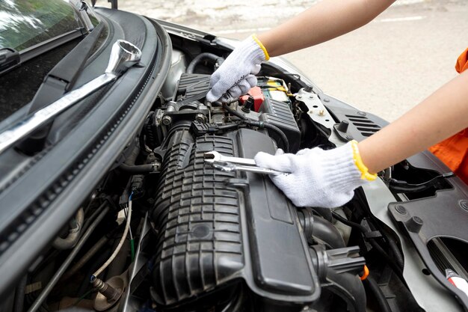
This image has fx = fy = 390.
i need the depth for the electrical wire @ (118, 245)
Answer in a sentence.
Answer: The distance from the camera to the electrical wire @ (118, 245) comes out to 70.0 cm.
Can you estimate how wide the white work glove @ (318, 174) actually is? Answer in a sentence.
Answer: The width across the white work glove @ (318, 174) works out to 9.7 cm.
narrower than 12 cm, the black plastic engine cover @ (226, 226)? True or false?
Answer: false
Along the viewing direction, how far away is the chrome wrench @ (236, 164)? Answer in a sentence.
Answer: The chrome wrench @ (236, 164) has a depth from the camera of 66.1 cm.
